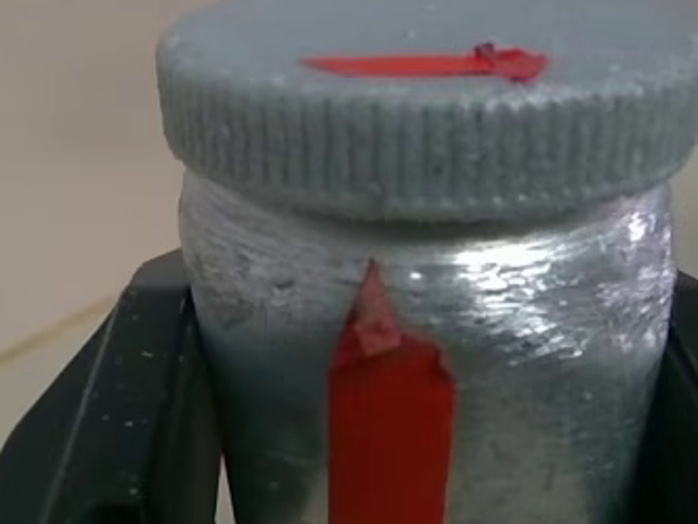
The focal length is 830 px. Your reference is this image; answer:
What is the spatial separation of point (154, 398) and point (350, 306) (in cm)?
1.8

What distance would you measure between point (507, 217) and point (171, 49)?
0.029 meters

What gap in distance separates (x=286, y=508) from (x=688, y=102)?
47 mm

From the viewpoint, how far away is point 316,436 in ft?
0.224

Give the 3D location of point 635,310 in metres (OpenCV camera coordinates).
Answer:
(0.022, 0.004, 0.065)

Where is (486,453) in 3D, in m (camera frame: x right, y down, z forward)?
(0.011, 0.015, 0.066)

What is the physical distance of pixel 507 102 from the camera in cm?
5.5

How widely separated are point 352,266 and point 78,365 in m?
0.027

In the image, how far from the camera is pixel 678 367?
0.070 metres

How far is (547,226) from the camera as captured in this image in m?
0.060

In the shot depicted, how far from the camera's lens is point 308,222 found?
2.40 inches

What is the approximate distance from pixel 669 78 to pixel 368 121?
0.87 inches

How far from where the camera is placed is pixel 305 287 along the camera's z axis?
0.205ft

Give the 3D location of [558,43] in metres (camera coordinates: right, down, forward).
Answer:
(0.017, -0.017, 0.066)

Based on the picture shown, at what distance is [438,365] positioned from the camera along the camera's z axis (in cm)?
6.1

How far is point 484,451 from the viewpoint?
0.215 feet

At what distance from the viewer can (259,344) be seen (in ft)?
0.220
